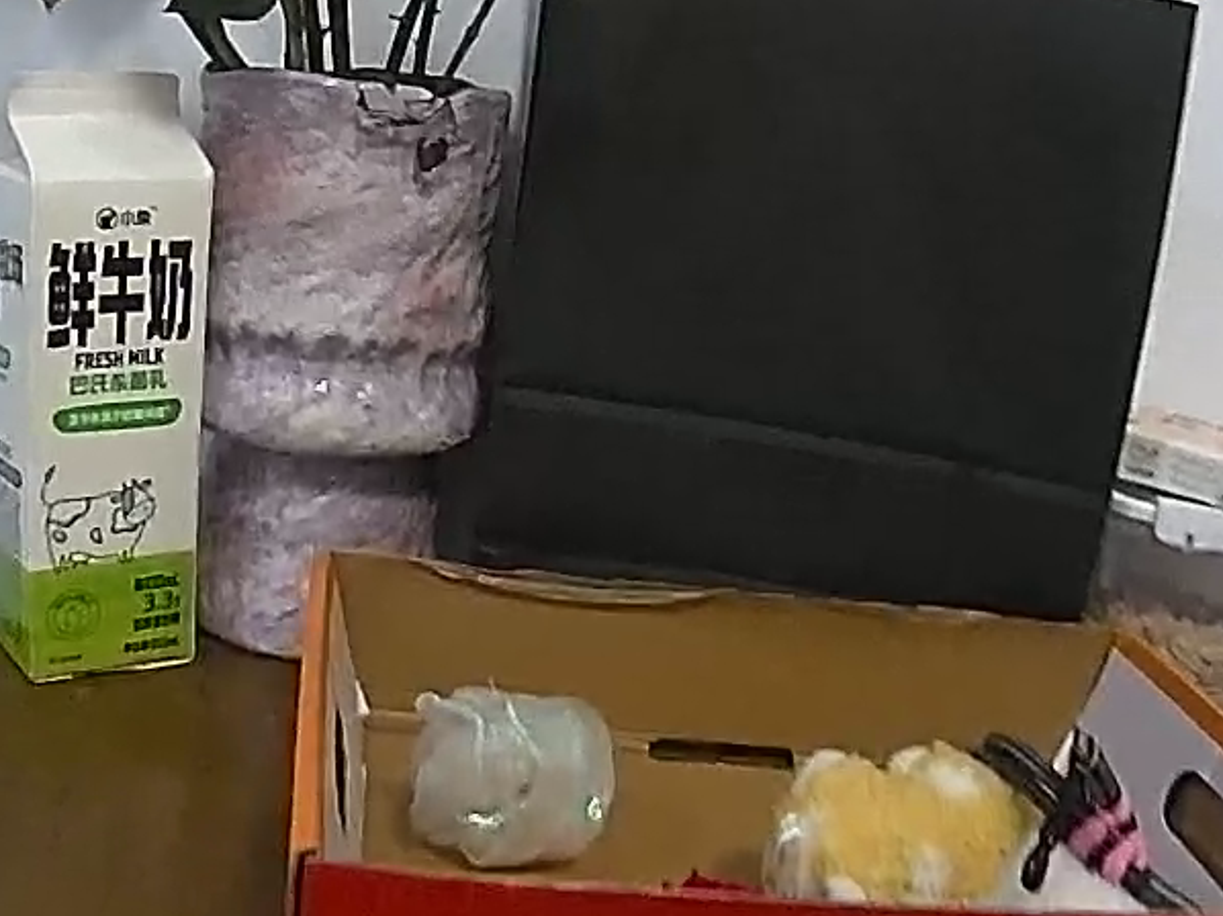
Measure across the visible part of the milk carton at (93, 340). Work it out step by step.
Physical size ≈ 23.3 cm
Endpoints: (90, 676), (96, 75)
Size in pixels = √((96 − 90)² + (676 − 75)²) = 601 px
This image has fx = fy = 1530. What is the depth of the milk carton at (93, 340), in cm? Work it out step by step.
Depth = focal length × physical size ÷ size in pixels = 1530 × 23.3 ÷ 601 = 59.3 cm
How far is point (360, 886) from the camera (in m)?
0.346
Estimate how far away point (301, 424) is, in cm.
57.9
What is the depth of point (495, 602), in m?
0.559
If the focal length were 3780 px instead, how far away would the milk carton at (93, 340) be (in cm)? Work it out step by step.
Depth = focal length × physical size ÷ size in pixels = 3780 × 23.3 ÷ 601 = 146.5 cm
